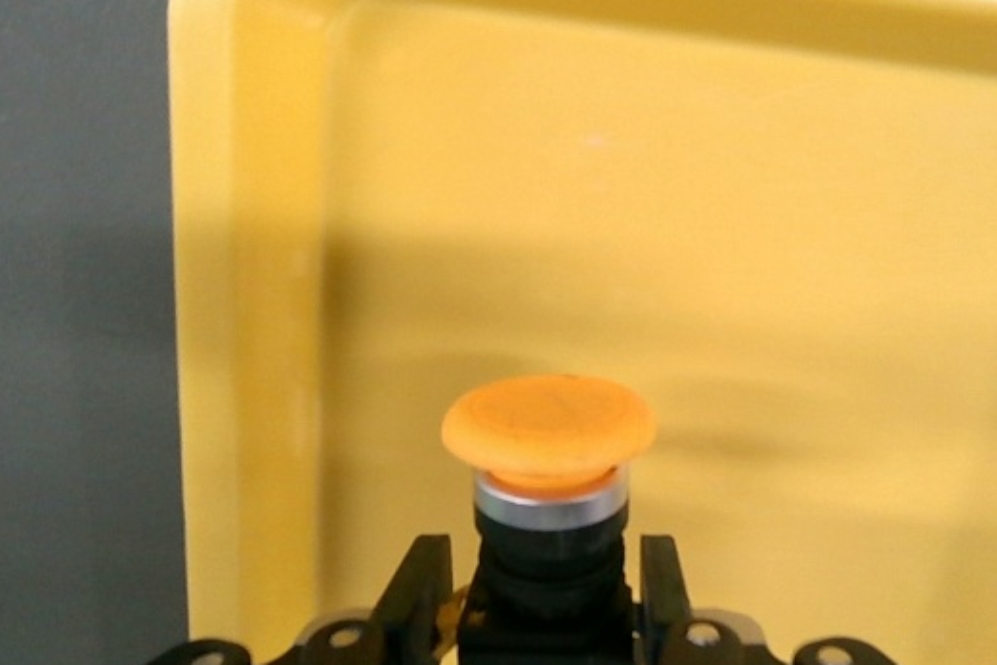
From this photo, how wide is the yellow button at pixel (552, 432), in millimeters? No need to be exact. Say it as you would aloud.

thirty-nine millimetres

